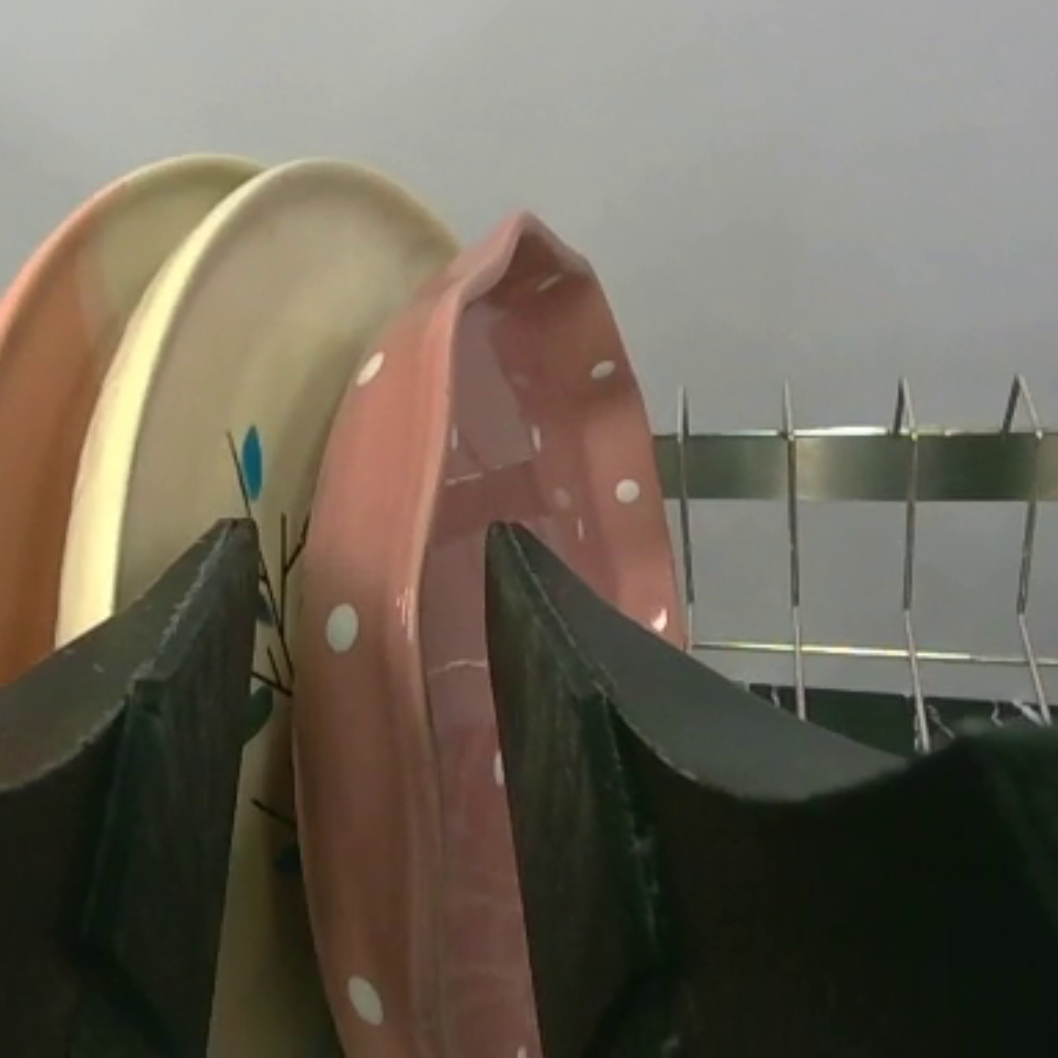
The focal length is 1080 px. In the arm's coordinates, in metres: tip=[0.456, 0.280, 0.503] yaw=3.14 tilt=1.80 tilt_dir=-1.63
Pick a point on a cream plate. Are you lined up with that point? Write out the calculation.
Cream plate: at (249, 334)
Spot straight below the gripper: (367, 549)
Offset right in the picture ≈ -0.019 m
Offset up in the picture ≈ 0.050 m
Picture right, in the arm's axes = (cos(yaw), sin(yaw)) = (cos(3.14), sin(3.14)) = (-1.000, 0.002)
Picture up, in the arm's axes = (-sin(yaw), cos(yaw)) = (-0.002, -1.000)
Move = offset right × picture right + offset up × picture up = -0.019 × (-1.000, 0.002) + 0.050 × (-0.002, -1.000) = (0.019, -0.050) m
New position = tip + move = (0.456, 0.280) + (0.019, -0.050) = (0.475, 0.230) m
Length of the move = √(0.019² + (-0.050)²) = 0.053 m
Lined up (within 0.02 m)? 0.053 ≥ 0.02, so no
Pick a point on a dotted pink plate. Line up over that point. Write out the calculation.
Dotted pink plate: at (494, 409)
Spot straight below the gripper: (367, 549)
Offset right in the picture ≈ 0.017 m
Offset up in the picture ≈ 0.081 m
Picture right, in the arm's axes = (cos(yaw), sin(yaw)) = (cos(3.14), sin(3.14)) = (-1.000, 0.002)
Picture up, in the arm's axes = (-sin(yaw), cos(yaw)) = (-0.002, -1.000)
Move = offset right × picture right + offset up × picture up = 0.017 × (-1.000, 0.002) + 0.081 × (-0.002, -1.000) = (-0.017, -0.081) m
New position = tip + move = (0.456, 0.280) + (-0.017, -0.081) = (0.439, 0.199) m
Length of the move = √((-0.017)² + (-0.081)²) = 0.083 m
Lined up before the move (within 0.02 m)? 0.083 ≥ 0.02, so no
